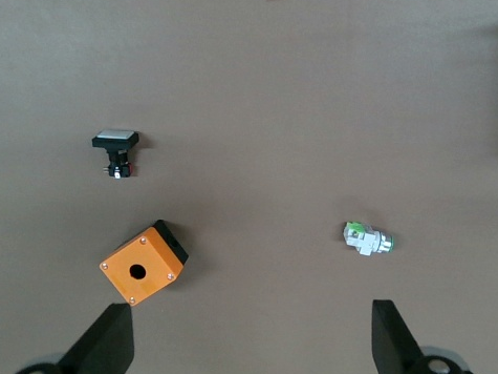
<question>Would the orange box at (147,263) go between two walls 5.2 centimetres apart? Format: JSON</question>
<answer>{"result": false}</answer>
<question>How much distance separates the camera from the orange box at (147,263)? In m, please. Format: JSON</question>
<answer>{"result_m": 0.521}</answer>
